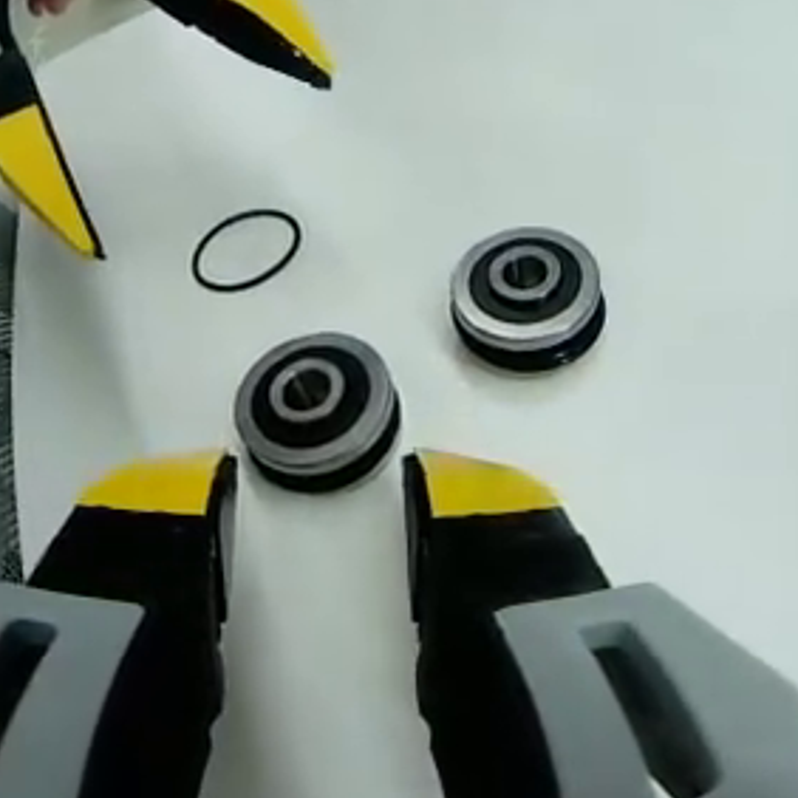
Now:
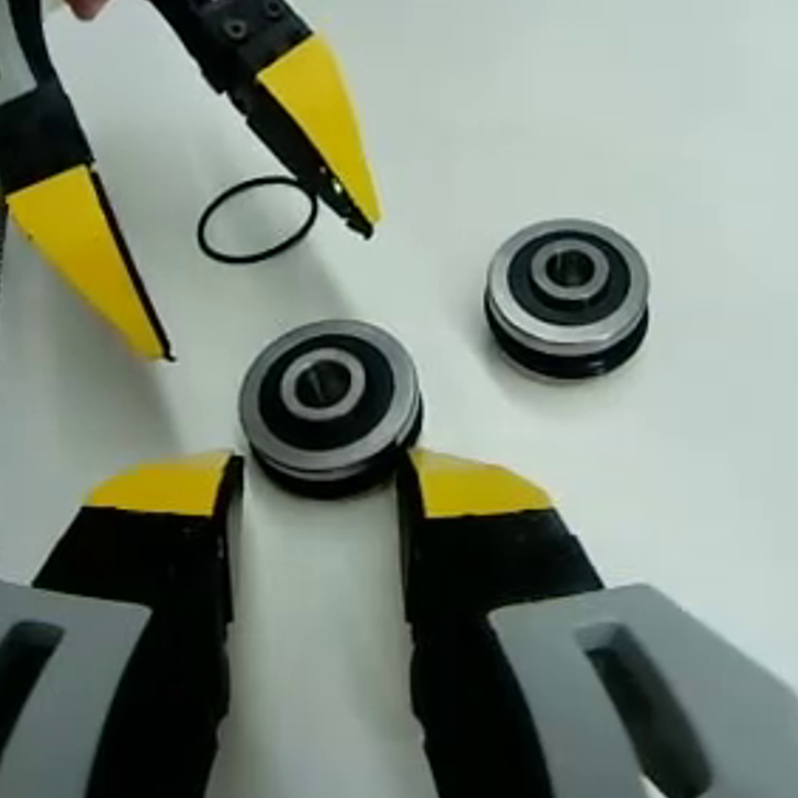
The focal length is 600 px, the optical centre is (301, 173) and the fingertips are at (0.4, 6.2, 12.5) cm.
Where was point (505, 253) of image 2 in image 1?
[466, 262]
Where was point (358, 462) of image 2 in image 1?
[341, 456]
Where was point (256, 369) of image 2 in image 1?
[248, 379]
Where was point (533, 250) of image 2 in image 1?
[491, 258]
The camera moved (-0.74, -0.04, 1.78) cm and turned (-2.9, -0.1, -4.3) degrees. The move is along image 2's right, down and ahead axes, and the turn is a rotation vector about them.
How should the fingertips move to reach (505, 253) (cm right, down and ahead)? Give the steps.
Same point in image 1: (466, 262)
Lens distortion: too large to triangulate
Estimated depth ≈ 14.6 cm
Right of the camera ≈ 5.2 cm
Down from the camera ≈ 2.0 cm
From the fingertips = (right, down, depth) - fingertips = (5.2, 2.0, 14.6) - (0.4, 6.2, 12.5) = (4.8, -4.2, 2.1) cm
Would the fingertips close on that exact spot? no
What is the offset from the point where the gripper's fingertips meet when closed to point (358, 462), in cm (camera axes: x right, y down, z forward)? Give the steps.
Same point in image 1: (341, 456)
Lens distortion: large, but it has little effect on this depth
Without the rotation = (341, 456) rotated by (2.9, 0.1, 4.3) degrees = (321, 422)
Disparity in y = 422 - 462 = -40 px
Pixels from centre = 422 - 173 = 249 px
Depth = (focal length × move down - pixels from centre × move ahead) / disparity = (600 × (-0.04) - 249 × 1.78) / (-40) = (-24 - 443.22) / (-40) = -467.22 / (-40) = 11.7 cm
Right of the camera ≈ 1.2 cm
Down from the camera ≈ 6.1 cm
From the fingertips = (right, down, depth) - fingertips = (1.2, 6.1, 11.7) - (0.4, 6.2, 12.5) = (0.8, -0.1, -0.8) cm
Would the fingertips close on that exact spot? yes
